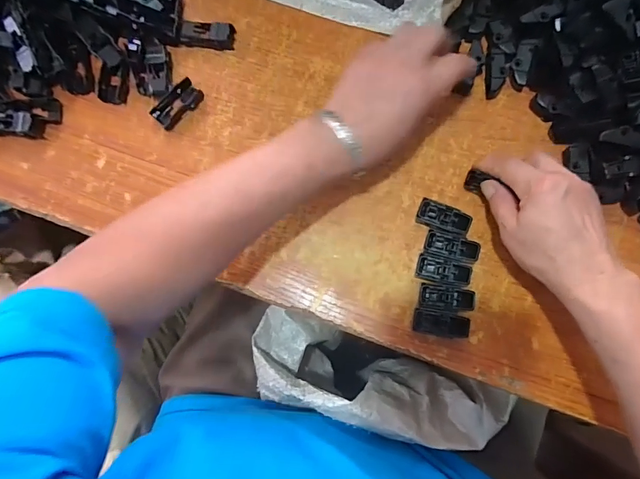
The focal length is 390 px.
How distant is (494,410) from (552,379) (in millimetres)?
86

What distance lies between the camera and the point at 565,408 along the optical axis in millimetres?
342

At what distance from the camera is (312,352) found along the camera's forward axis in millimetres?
517

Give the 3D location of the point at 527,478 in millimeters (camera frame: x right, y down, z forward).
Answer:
(241, 277, 435)

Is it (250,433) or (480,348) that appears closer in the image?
(250,433)

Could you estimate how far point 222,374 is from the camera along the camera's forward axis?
43.6 cm

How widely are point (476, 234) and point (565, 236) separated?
3.70 inches

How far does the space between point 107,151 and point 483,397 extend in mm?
473

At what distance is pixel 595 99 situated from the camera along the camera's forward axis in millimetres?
346

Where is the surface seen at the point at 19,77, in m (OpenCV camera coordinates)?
(-0.298, -0.161, 0.415)

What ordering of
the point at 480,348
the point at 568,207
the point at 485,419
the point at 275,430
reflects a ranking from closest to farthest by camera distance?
the point at 568,207 → the point at 275,430 → the point at 480,348 → the point at 485,419

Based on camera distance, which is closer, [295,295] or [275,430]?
[275,430]

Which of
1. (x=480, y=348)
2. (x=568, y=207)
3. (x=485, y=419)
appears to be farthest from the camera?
(x=485, y=419)

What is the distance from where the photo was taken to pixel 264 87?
41.6 cm

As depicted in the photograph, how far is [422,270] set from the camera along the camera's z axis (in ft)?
1.176

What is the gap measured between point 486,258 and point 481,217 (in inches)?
1.58

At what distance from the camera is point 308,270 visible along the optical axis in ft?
1.249

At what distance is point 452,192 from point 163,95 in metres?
0.306

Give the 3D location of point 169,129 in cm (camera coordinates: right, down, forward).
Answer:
(-15.2, -11.1, 41.3)

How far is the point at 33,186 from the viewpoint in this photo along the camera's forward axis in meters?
0.413

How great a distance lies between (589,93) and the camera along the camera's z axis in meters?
0.348

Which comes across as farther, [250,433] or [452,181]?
[452,181]

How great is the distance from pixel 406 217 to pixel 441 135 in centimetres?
9.1
